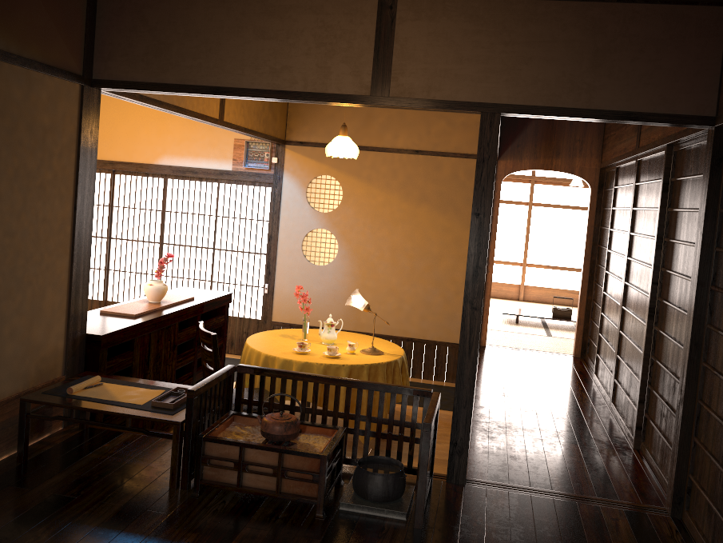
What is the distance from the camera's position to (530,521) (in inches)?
138

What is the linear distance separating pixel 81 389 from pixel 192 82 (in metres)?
1.80

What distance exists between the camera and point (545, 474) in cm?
414

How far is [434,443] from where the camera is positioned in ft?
12.5

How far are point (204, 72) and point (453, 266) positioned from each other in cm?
430

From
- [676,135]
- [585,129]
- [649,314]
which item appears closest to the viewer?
[676,135]

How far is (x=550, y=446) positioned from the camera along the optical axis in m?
4.62

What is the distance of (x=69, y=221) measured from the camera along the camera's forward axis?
4057 mm

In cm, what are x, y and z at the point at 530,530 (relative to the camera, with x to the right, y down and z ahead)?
(80, 122, 341)

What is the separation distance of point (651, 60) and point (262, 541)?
9.66 feet

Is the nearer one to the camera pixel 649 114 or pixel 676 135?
pixel 649 114

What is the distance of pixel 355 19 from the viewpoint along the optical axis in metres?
3.78

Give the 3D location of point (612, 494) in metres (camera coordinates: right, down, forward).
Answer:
(1.37, 1.22, 3.92)

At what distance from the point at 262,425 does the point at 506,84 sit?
2142 mm

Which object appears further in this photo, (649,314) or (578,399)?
(578,399)

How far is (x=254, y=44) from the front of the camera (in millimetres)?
3894

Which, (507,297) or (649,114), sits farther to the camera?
(507,297)

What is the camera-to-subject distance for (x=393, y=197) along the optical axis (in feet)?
25.4

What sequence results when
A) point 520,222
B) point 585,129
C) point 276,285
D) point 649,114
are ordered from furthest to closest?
point 520,222, point 276,285, point 585,129, point 649,114

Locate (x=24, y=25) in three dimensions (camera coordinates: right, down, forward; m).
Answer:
(-1.68, -1.22, 3.48)

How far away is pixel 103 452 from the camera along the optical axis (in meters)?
3.91

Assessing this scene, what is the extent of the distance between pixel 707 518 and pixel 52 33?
13.3 ft

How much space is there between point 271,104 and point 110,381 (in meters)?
4.02
